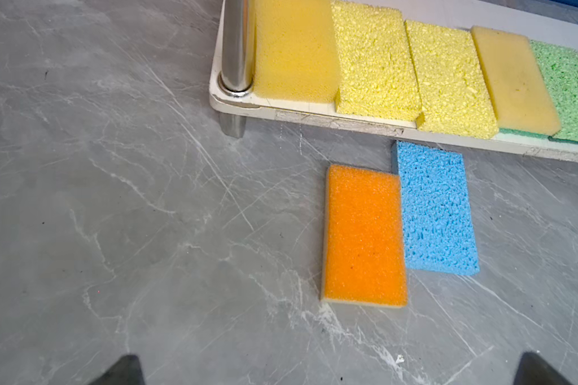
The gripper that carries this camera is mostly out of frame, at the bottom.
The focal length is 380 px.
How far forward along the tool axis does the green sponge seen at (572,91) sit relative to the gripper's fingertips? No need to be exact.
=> Approx. 32 cm.
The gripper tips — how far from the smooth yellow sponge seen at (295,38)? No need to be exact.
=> 27 cm.
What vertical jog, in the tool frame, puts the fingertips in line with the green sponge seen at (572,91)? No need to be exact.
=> Move the gripper 3 cm down.
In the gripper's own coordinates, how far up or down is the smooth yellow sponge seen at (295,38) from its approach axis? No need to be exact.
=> You'd move 3 cm up.
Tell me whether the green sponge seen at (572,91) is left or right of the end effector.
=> It's right for the green sponge seen at (572,91).
